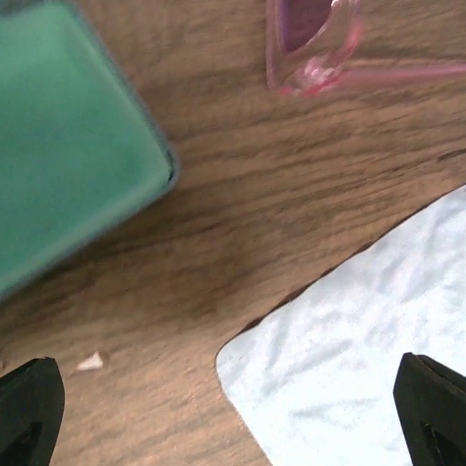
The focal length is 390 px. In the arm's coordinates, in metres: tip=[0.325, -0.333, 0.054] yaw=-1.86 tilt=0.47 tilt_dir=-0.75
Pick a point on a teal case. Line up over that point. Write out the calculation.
Teal case: at (36, 147)
Spot straight below the gripper: (202, 335)
Gap right in the picture ~ -0.054 m
Gap up in the picture ~ 0.064 m
Picture right, in the arm's axes = (cos(yaw), sin(yaw)) = (cos(-1.86), sin(-1.86)) = (-0.285, -0.958)
Picture up, in the arm's axes = (-sin(yaw), cos(yaw)) = (0.958, -0.285)
Move = gap right * picture right + gap up * picture up = -0.054 * (-0.285, -0.958) + 0.064 * (0.958, -0.285) = (0.077, 0.033) m
Target = tip + move = (0.325, -0.333) + (0.077, 0.033) = (0.402, -0.300) m
Distance to move = sqrt(0.077**2 + 0.033**2) = 0.084 m
Lined up to begin with (within 0.02 m)? 0.084 >= 0.02, so no
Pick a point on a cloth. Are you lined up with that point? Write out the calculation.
Cloth: at (444, 287)
Spot straight below the gripper: (202, 335)
Gap right in the picture ~ 0.101 m
Gap up in the picture ~ 0.012 m
Picture right, in the arm's axes = (cos(yaw), sin(yaw)) = (cos(-1.86), sin(-1.86)) = (-0.285, -0.958)
Picture up, in the arm's axes = (-sin(yaw), cos(yaw)) = (0.958, -0.285)
Move = gap right * picture right + gap up * picture up = 0.101 * (-0.285, -0.958) + 0.012 * (0.958, -0.285) = (-0.017, -0.100) m
Target = tip + move = (0.325, -0.333) + (-0.017, -0.100) = (0.308, -0.433) m
Distance to move = sqrt((-0.017)**2 + (-0.100)**2) = 0.101 m
Lined up (within 0.02 m)? 0.101 >= 0.02, so no
